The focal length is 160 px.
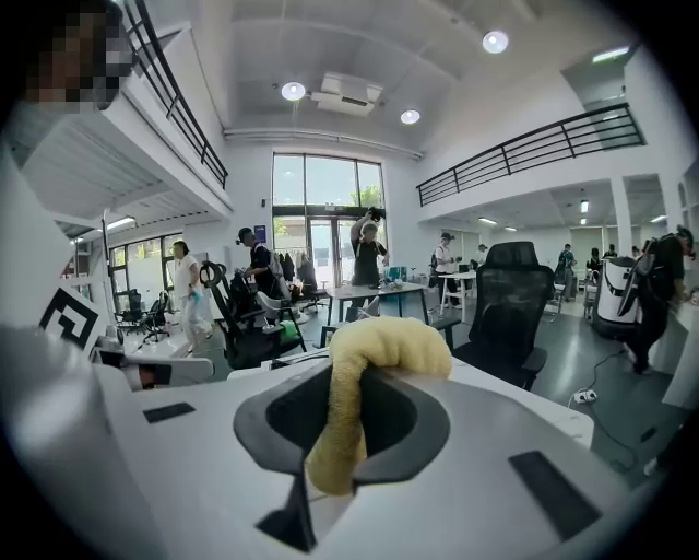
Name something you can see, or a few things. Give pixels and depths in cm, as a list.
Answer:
- yellow cloth (347, 416): 8.2 cm

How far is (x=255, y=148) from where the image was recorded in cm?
355.9

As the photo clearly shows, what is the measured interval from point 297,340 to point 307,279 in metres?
2.799

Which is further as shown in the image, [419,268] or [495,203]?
[419,268]

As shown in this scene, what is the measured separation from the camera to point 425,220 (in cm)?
508.7

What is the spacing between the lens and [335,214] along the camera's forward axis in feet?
15.356

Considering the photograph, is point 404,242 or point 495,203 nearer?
point 495,203

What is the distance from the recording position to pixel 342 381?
0.085 meters

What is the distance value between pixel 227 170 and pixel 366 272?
464.0 cm

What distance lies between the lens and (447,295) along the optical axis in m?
2.922

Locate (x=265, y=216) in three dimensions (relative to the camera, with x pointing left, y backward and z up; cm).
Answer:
(212.0, -388.3, 161.1)

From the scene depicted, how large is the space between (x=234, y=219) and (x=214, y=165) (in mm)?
1406

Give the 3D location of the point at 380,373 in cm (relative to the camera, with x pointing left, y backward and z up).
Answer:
(-1.8, -8.1, -5.2)

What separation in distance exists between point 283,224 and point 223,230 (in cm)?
159.5

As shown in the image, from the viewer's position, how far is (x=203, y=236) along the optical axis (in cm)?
337.9

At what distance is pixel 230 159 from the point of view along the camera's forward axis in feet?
11.074

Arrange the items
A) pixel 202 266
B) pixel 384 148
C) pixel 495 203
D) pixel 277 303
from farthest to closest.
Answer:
pixel 384 148 → pixel 495 203 → pixel 277 303 → pixel 202 266

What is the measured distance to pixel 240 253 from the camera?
12.228ft
